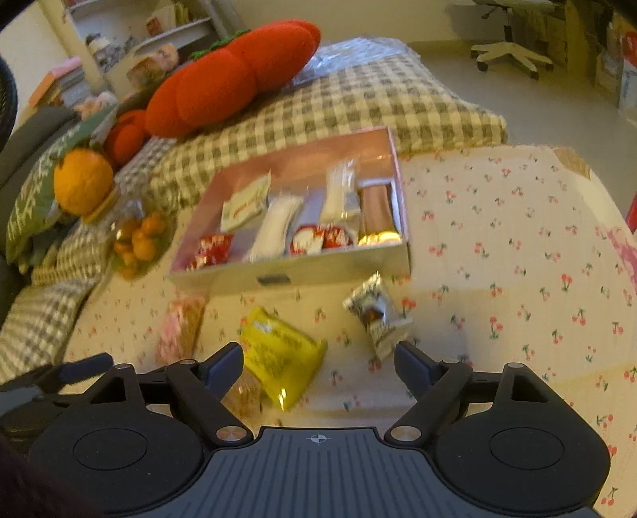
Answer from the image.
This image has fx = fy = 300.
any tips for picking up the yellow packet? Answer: Grip gently so the contents don't get crushed
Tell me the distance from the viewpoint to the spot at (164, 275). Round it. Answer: The spot at (164, 275) sits 38 cm from the camera.
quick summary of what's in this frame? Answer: A black gripper faces an open box of wrapped snacks, with more packets lying loose in front and plush cushions and checked fabric behind.
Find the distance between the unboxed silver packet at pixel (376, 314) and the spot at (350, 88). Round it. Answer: Between the unboxed silver packet at pixel (376, 314) and the spot at (350, 88), the distance is 34 cm.
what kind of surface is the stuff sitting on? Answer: Cream fabric with a small red print
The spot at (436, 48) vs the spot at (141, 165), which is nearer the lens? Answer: For the spot at (436, 48) versus the spot at (141, 165), closer to the camera is the spot at (141, 165).
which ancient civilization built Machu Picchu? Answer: The Inca
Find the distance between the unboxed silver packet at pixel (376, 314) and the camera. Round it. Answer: Relative to the camera, the unboxed silver packet at pixel (376, 314) sits at a depth of 22 cm.
